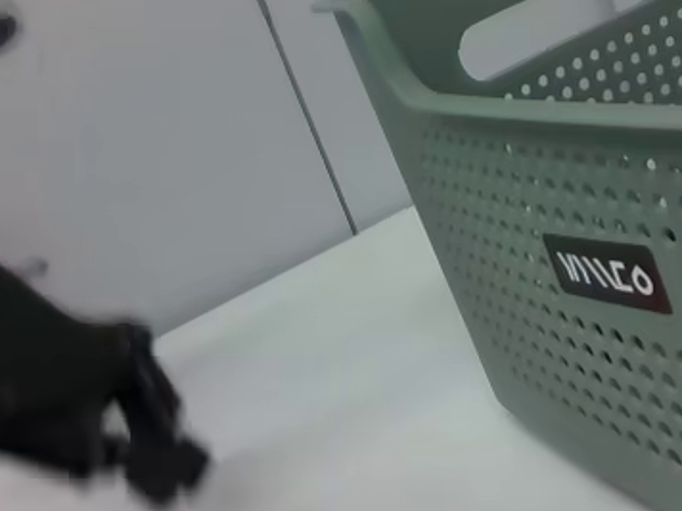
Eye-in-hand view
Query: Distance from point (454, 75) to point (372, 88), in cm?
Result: 7.6
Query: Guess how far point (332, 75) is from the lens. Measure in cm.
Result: 80.5
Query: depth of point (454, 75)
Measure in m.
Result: 0.504
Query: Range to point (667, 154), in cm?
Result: 28.9
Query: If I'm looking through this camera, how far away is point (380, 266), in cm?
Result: 74.4
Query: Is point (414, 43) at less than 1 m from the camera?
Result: yes
